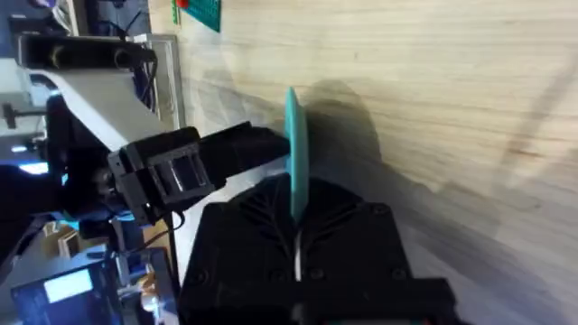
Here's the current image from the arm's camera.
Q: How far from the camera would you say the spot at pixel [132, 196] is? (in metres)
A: 0.253
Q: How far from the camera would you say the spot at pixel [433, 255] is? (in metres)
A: 0.171
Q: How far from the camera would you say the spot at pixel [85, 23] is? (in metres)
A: 1.753
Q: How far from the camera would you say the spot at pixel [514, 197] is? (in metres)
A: 0.133
